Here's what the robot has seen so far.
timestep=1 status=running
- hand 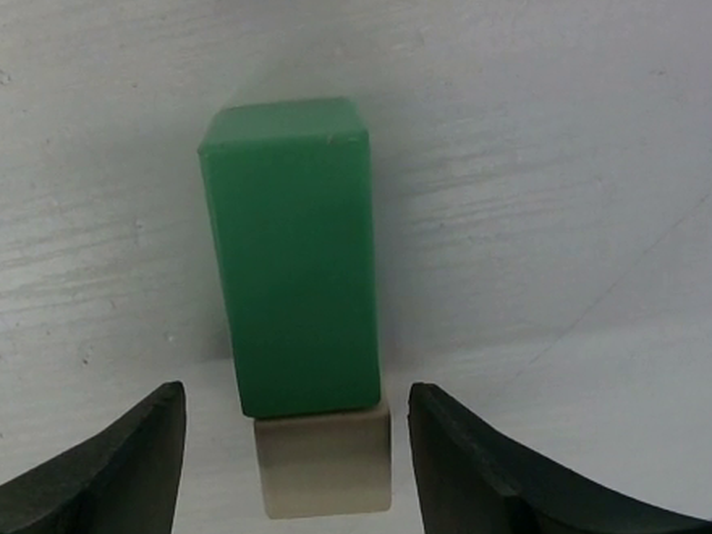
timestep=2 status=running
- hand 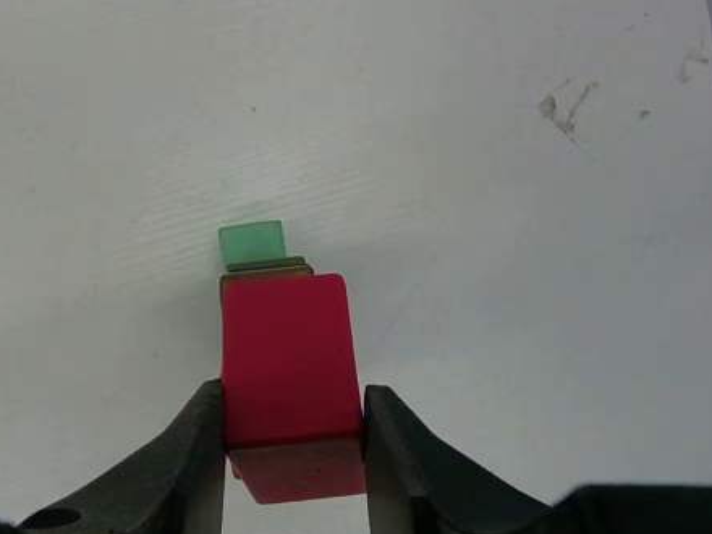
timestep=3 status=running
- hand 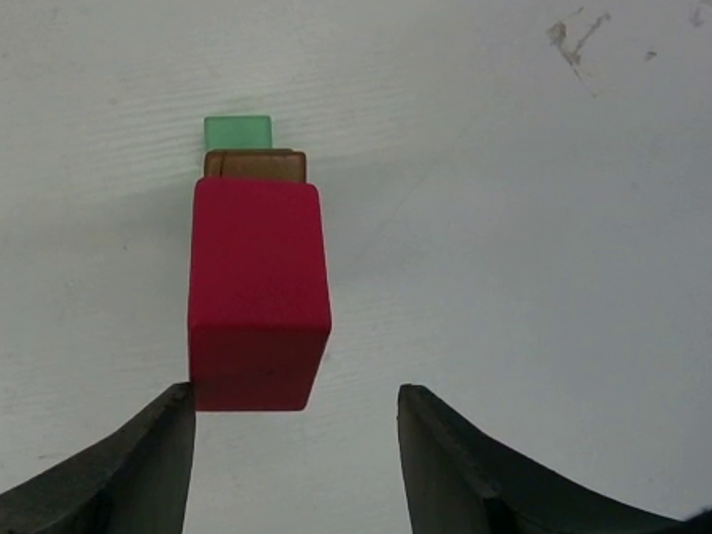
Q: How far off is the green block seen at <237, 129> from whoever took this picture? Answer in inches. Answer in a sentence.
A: The green block seen at <237, 129> lies at roughly 11.1 inches from the camera.
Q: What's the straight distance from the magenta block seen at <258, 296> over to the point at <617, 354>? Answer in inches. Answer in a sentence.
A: The distance from the magenta block seen at <258, 296> to the point at <617, 354> is 11.8 inches.
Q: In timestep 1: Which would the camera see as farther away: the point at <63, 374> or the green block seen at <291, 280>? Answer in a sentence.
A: Out of the point at <63, 374> and the green block seen at <291, 280>, the one further from the camera is the point at <63, 374>.
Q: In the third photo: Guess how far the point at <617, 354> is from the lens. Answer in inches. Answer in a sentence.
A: By my estimate, the point at <617, 354> is 14.8 inches from the camera.
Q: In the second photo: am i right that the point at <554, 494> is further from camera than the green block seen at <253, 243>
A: yes
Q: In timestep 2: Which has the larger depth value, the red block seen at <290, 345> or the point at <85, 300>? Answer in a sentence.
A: Of the red block seen at <290, 345> and the point at <85, 300>, the camera is farther from the point at <85, 300>.
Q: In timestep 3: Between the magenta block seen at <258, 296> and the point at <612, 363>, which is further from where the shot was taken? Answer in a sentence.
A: Of the pair the point at <612, 363> and the magenta block seen at <258, 296>, the one farther out is the point at <612, 363>.
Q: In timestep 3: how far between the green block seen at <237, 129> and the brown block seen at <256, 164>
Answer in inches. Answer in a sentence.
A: Measured point to point, the green block seen at <237, 129> and the brown block seen at <256, 164> are 4.2 inches apart.
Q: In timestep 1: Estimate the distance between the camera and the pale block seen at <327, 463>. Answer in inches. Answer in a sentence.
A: The pale block seen at <327, 463> is at a depth of 5.4 inches.
